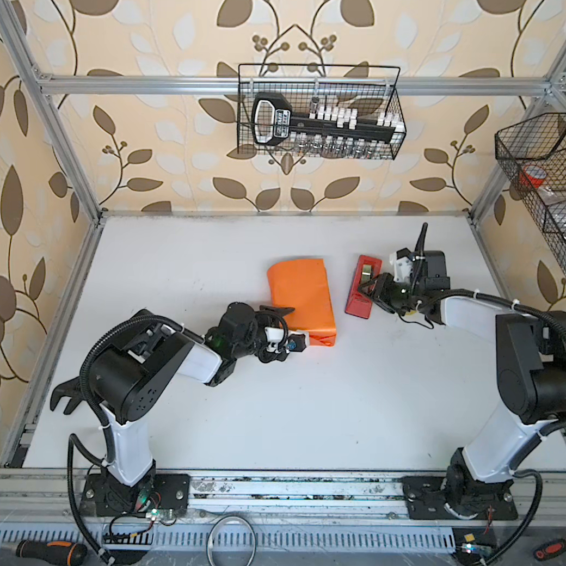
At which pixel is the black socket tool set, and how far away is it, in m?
(274, 122), 0.858 m
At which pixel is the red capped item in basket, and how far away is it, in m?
(531, 174), 0.893 m
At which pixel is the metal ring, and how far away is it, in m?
(210, 531), 0.678 m
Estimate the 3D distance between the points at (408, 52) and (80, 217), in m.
0.987
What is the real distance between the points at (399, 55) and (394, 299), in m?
0.540
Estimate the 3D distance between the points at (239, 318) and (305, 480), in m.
0.347
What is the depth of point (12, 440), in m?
0.874
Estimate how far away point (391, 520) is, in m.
0.734
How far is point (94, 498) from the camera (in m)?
0.747
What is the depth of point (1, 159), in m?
0.842
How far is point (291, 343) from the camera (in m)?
0.793
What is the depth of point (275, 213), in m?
1.257
